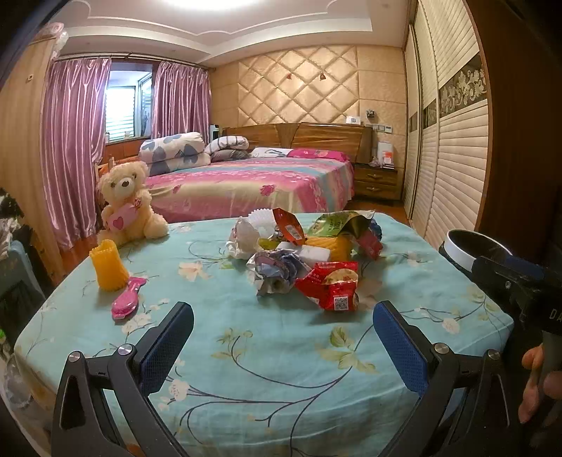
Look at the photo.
Locate the teddy bear with one point.
(128, 204)
Locate the floral teal cloth with one point.
(267, 338)
Quick one: depth of the pink hairbrush? Measure in cm. Just the number.
24.7
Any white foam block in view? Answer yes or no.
no
What's the z-distance of the red snack wrapper located at (332, 290) from the camera? Measure in cm. Just the number.
24.2
